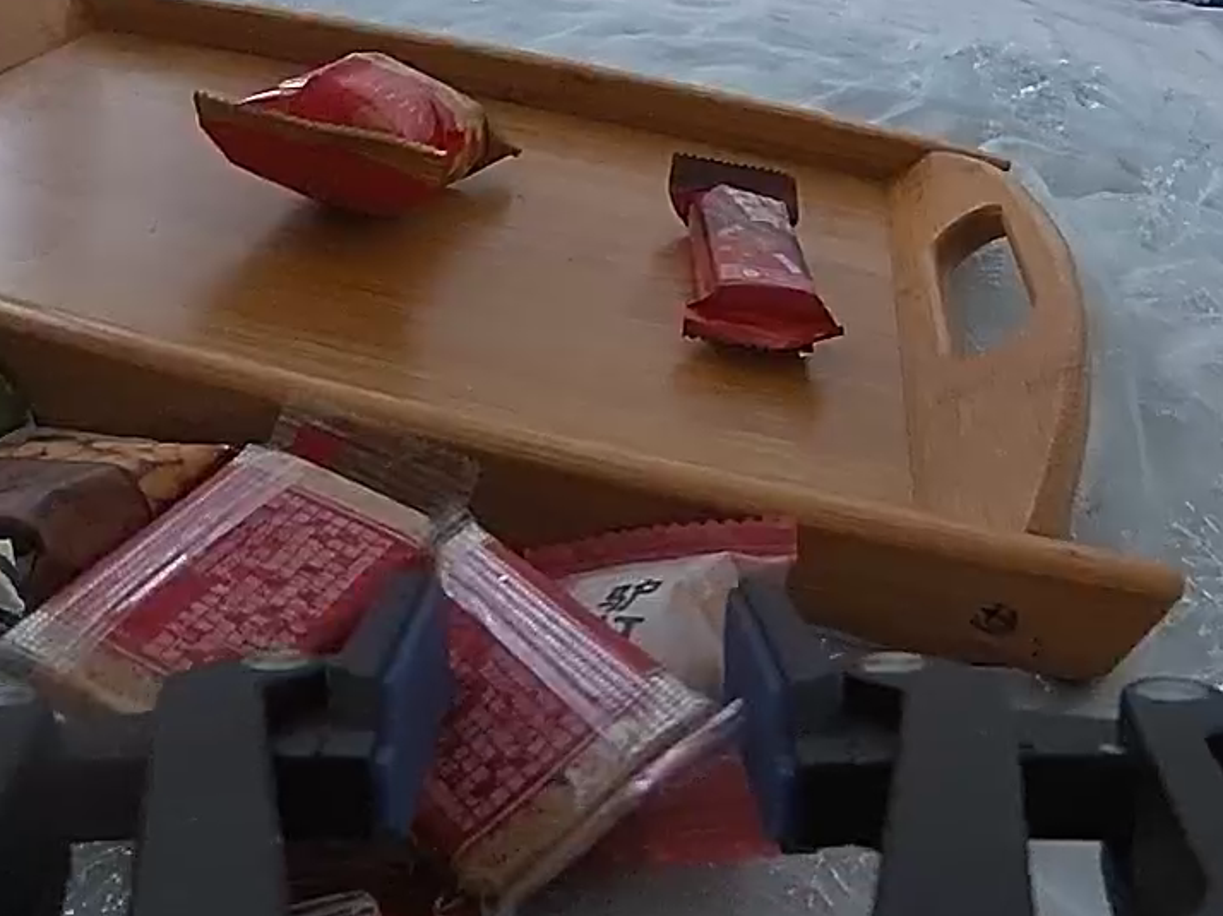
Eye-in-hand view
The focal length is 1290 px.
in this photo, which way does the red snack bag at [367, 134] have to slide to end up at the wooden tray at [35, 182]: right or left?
left
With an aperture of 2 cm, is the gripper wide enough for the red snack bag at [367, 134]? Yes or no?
no
